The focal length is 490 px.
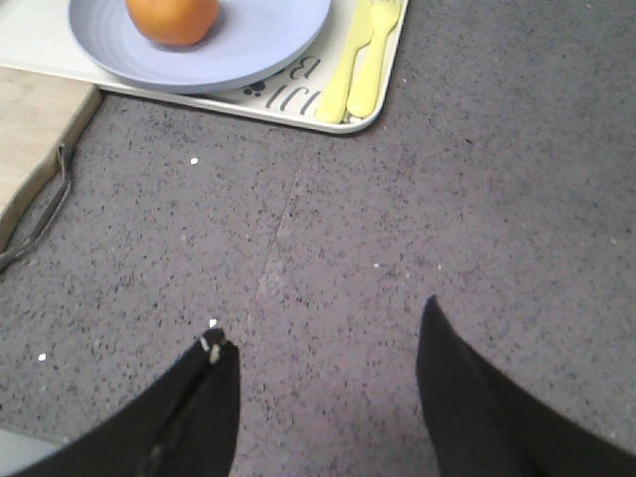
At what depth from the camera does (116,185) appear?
0.36 meters

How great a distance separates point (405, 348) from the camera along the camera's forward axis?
0.30m

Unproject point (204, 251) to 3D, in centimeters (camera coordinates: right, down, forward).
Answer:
(-7.5, 1.7, 33.3)

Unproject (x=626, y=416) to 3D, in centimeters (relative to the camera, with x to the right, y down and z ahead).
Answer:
(17.6, 10.7, 27.8)

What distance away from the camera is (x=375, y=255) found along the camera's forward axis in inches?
13.04

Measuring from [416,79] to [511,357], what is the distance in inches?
9.34

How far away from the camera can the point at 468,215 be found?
34.7 cm

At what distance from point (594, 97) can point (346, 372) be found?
305 mm

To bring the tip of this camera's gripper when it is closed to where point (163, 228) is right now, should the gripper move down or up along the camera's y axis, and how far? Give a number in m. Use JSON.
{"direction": "up", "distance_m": 0.031}

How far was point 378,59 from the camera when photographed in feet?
1.37

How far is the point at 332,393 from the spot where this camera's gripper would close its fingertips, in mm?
182

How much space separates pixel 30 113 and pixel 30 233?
0.10 meters

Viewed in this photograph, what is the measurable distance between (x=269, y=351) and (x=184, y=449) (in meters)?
0.22

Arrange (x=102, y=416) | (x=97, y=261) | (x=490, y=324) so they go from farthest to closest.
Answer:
(x=97, y=261)
(x=490, y=324)
(x=102, y=416)

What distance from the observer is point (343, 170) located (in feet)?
1.21

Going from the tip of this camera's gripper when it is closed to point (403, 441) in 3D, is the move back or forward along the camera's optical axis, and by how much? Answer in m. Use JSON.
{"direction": "forward", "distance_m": 0.156}

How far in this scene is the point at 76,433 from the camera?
10.89 inches

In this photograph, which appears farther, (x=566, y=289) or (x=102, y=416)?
(x=566, y=289)

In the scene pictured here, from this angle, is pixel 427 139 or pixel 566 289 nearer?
pixel 566 289

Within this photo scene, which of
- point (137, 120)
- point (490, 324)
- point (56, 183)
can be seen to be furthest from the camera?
point (137, 120)

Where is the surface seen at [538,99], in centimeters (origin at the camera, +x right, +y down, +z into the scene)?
(18.2, -10.4, 40.3)

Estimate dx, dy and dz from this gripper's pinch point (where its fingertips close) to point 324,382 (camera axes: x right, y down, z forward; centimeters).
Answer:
(0.3, 5.9, 17.3)

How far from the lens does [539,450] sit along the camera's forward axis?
0.212ft

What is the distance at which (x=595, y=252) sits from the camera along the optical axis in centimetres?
33.1

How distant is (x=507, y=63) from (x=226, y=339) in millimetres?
405

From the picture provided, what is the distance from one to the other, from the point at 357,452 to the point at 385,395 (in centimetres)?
3.5

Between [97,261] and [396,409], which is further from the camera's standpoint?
[97,261]
